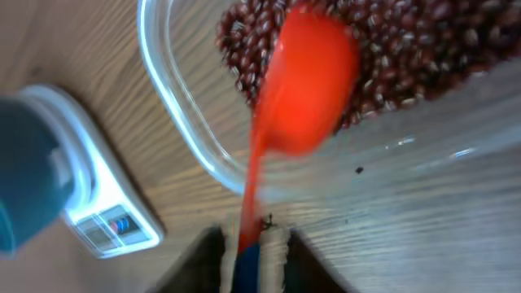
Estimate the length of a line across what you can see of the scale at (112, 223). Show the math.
Physical size ≈ 21.7 cm
Opposite edges: (25, 88), (131, 251)
Apparent size = √((131 − 25)² + (251 − 88)²) = 194 px
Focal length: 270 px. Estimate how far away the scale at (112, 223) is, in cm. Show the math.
Distance = focal length × physical size / apparent size = 270 × 21.7 / 194 = 30.2 cm
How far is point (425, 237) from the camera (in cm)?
16.9
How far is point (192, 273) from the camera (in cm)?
6.2
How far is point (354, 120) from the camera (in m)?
0.131
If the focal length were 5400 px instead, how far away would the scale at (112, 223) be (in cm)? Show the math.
Distance = focal length × physical size / apparent size = 5400 × 21.7 / 194 = 604.0 cm
